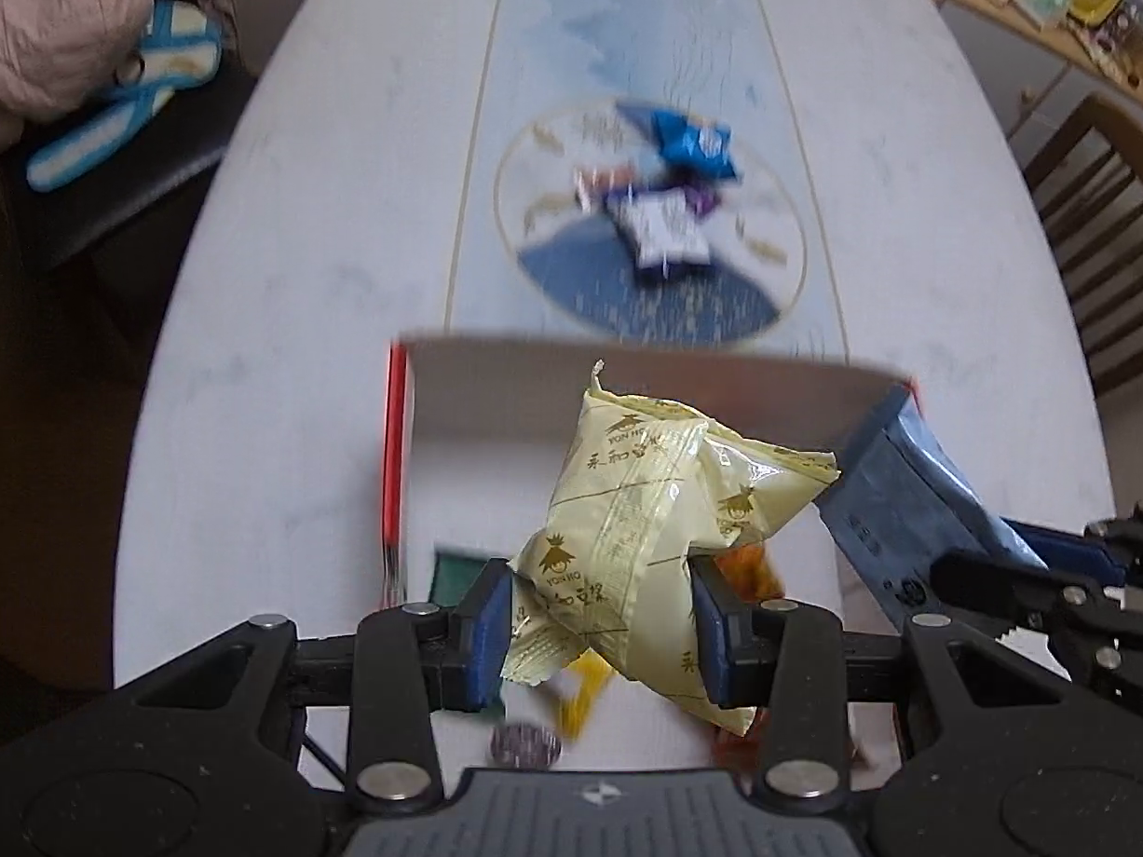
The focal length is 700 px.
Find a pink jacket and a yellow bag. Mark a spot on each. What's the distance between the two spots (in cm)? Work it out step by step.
Pink jacket: pixel (65, 4), depth ≈ 60.7 cm
Yellow bag: pixel (655, 483), depth ≈ 14.3 cm
Offset across the image ≈ 91.6 cm
Depth offset = 60.7 − 14.3 = 46.4 cm
Distance = √(offset across the image² + depth offset²) = √(91.6² + 46.4²) = 102.7 cm
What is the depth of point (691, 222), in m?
0.510
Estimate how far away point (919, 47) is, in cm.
75.3
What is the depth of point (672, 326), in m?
0.486
